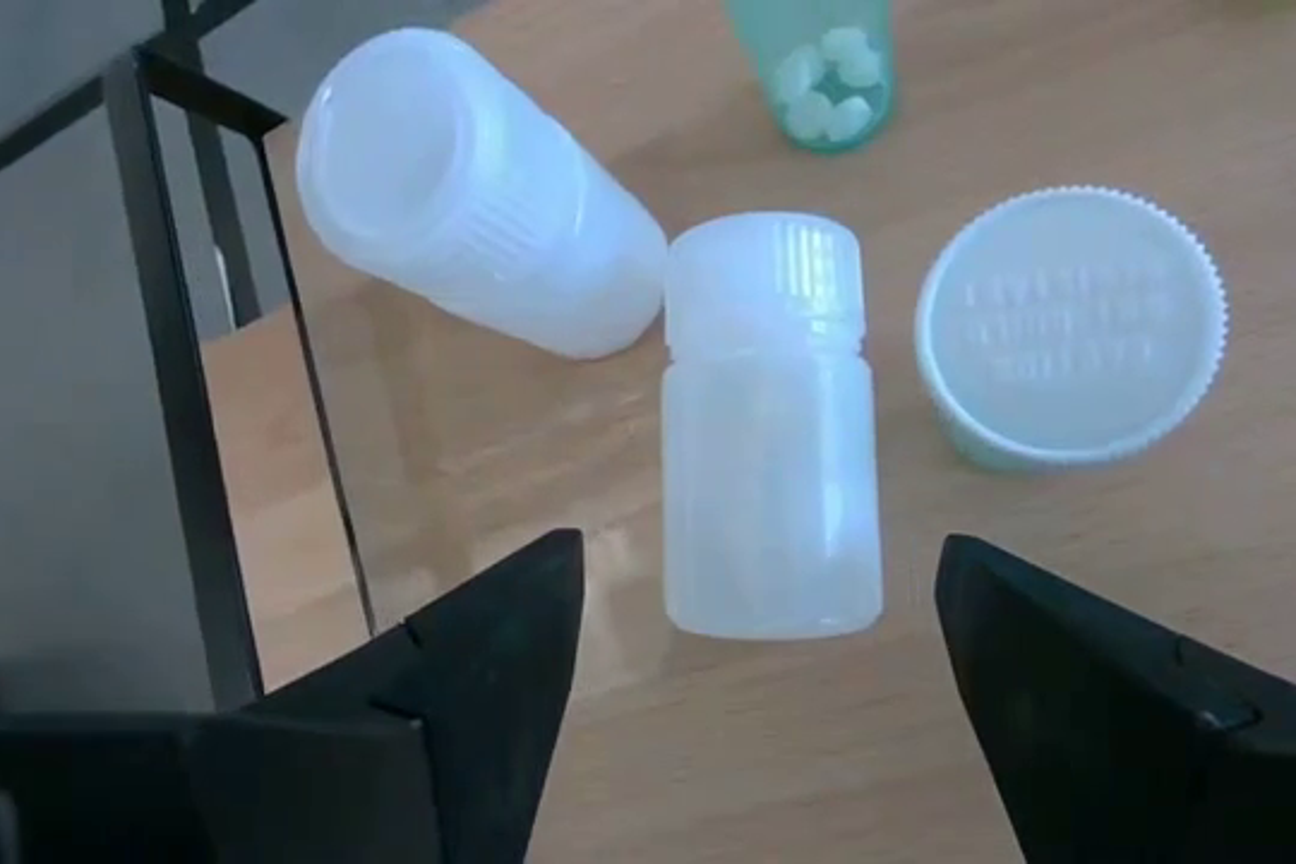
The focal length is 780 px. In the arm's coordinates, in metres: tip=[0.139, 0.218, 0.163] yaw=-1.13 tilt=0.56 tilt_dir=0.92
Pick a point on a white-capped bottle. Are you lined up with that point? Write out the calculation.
White-capped bottle: at (774, 562)
Where the gripper would land: (765, 574)
Gap right in the picture ≈ 0.002 m
Gap up in the picture ≈ 0.001 m
Picture right, in the arm's axes = (cos(yaw), sin(yaw)) = (cos(-1.13), sin(-1.13)) = (0.427, -0.904)
Picture up, in the arm's axes = (-sin(yaw), cos(yaw)) = (0.904, 0.427)
Move = gap right · picture right + gap up · picture up = 0.002 · (0.427, -0.904) + 0.001 · (0.904, 0.427) = (0.002, -0.001) m
Target = tip + move = (0.139, 0.218) + (0.002, -0.001) = (0.141, 0.217) m
Length of the move = √(0.002² + (-0.001)²) = 0.002 m
Lined up (within 0.02 m)? 0.002 < 0.02, so yes
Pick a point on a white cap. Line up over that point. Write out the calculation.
White cap: at (1074, 296)
Where the gripper would land: (765, 574)
Gap right in the picture ≈ 0.036 m
Gap up in the picture ≈ 0.026 m
Picture right, in the arm's axes = (cos(yaw), sin(yaw)) = (cos(-1.13), sin(-1.13)) = (0.427, -0.904)
Picture up, in the arm's axes = (-sin(yaw), cos(yaw)) = (0.904, 0.427)
Move = gap right · picture right + gap up · picture up = 0.036 · (0.427, -0.904) + 0.026 · (0.904, 0.427) = (0.039, -0.021) m
Target = tip + move = (0.139, 0.218) + (0.039, -0.021) = (0.178, 0.197) m
Length of the move = √(0.039² + (-0.021)²) = 0.044 m
Lined up before moving (within 0.02 m)? 0.044 ≥ 0.02, so no
